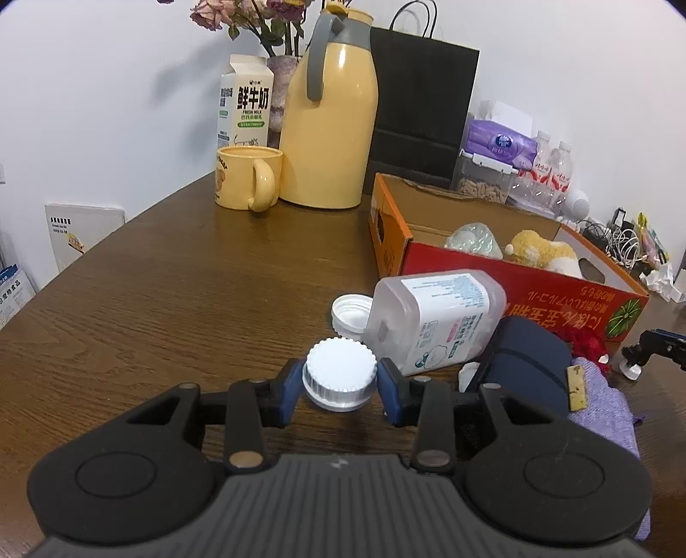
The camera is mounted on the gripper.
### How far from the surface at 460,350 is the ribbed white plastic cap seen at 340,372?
104 millimeters.

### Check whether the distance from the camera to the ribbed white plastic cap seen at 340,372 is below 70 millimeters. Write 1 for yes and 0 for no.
0

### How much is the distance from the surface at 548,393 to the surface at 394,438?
99 millimeters.

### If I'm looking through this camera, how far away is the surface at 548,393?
158 millimeters.

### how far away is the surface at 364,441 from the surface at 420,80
568 millimeters.

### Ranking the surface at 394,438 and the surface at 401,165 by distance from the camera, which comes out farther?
The surface at 401,165.

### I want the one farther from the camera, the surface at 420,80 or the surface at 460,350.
The surface at 420,80.

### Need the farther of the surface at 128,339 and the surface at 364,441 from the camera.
The surface at 128,339.

